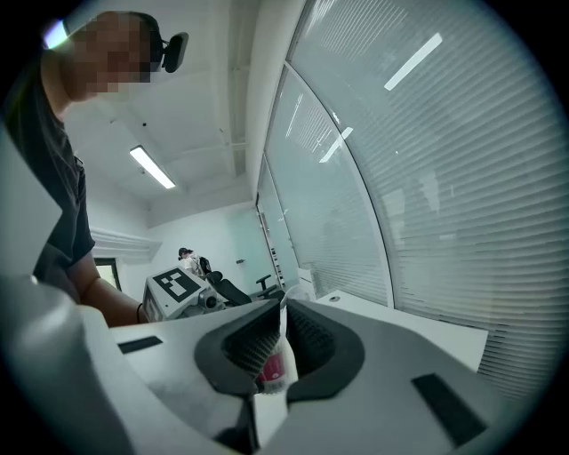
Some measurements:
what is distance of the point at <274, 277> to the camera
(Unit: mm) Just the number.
3117
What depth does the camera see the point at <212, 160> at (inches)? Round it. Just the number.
104
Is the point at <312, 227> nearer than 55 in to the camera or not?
Yes
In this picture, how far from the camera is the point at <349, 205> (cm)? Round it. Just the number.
58
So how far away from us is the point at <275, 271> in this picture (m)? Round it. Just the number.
3.14
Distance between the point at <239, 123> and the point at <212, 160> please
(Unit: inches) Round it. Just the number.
42
